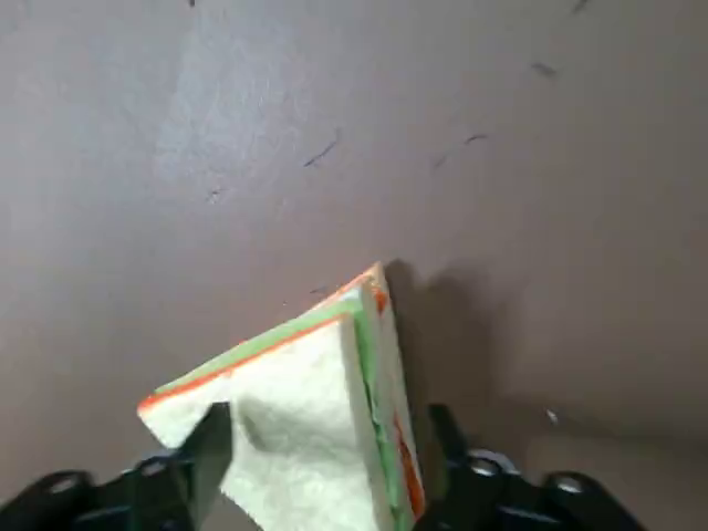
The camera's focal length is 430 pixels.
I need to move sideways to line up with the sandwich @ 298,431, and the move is 1 centimetre left.
